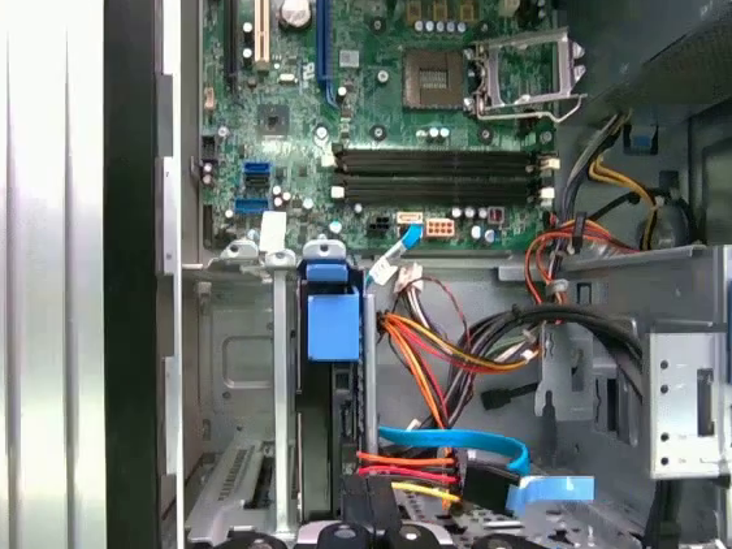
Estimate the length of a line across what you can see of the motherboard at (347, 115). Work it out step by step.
True size: about 22.8 cm
Edge pixels: (203, 115), (542, 115)
Size in pixels = 542 - 203 = 339 px
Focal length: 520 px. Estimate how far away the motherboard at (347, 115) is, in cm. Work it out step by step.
Distance from the camera = focal length * true size / size in pixels = 520 * 22.8 / 339 = 35.0 cm
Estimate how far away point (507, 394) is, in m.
0.37
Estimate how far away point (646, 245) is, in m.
0.34
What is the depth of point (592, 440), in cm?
31.7
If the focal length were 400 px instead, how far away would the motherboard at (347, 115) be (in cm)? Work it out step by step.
Distance from the camera = focal length * true size / size in pixels = 400 * 22.8 / 339 = 26.9 cm
